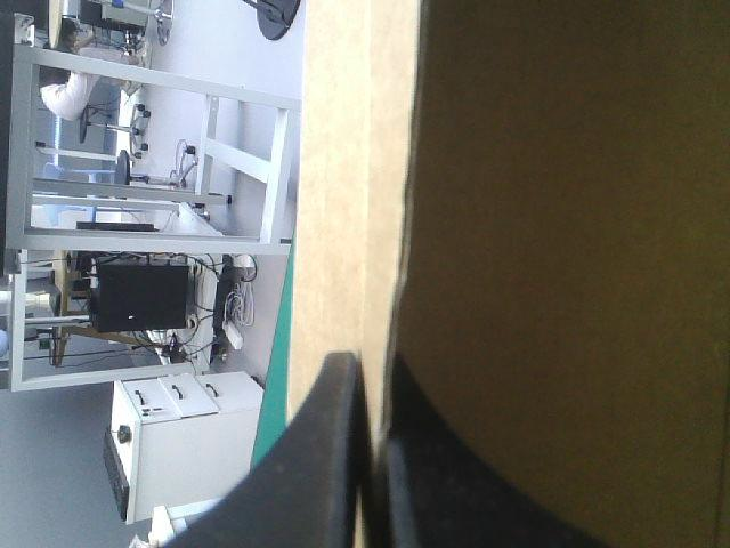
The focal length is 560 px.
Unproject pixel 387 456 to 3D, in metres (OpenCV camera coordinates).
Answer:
(0.004, 0.030, 0.080)

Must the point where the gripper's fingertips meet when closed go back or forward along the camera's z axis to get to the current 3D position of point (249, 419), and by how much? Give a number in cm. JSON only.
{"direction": "forward", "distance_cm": 193.9}

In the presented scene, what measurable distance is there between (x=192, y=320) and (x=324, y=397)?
2.605m

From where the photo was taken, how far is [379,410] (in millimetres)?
93

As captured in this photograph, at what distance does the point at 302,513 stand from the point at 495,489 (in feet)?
0.077

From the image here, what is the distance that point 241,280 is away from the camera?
242.4 centimetres

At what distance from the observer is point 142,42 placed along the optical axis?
11.466 feet

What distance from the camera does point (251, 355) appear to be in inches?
92.99

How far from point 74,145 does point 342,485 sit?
4035 mm

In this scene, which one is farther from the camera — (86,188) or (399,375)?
(86,188)

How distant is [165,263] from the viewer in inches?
95.63

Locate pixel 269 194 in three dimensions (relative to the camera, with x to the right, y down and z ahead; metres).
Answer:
(-0.288, -0.162, 1.787)

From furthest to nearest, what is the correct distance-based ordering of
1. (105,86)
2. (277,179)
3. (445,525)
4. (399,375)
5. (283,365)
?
(105,86)
(277,179)
(283,365)
(399,375)
(445,525)

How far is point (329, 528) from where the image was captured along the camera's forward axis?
2.42 inches

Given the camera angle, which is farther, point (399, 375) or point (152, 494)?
point (152, 494)

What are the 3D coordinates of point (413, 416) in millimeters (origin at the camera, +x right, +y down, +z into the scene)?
(8, 27, 89)

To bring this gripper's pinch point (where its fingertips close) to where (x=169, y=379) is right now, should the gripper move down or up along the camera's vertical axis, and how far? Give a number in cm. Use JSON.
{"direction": "down", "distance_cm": 48.6}

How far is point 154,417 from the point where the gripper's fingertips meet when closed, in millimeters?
1966

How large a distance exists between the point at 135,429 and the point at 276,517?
1.994 metres

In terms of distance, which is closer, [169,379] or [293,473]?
[293,473]

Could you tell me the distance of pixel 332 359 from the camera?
0.112 meters

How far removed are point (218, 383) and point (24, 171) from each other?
46.18 inches

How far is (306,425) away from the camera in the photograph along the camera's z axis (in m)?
0.087

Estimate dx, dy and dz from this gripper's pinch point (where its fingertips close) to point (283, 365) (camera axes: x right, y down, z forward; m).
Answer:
(-0.073, 0.080, 0.405)

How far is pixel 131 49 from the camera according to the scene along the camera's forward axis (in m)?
3.508

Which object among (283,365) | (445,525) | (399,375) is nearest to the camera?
(445,525)

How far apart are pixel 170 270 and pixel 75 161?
1639 millimetres
